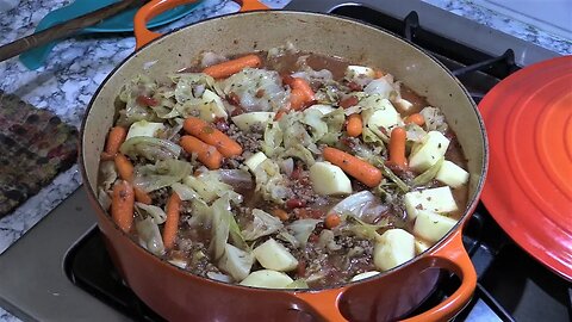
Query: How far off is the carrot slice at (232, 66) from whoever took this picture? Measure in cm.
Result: 99.5 centimeters
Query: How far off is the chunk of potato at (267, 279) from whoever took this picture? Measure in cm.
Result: 79.1 centimeters
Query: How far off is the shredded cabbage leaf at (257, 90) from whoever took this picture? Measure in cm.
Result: 96.7 centimeters
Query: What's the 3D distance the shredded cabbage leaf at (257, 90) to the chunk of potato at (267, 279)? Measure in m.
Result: 0.227 meters
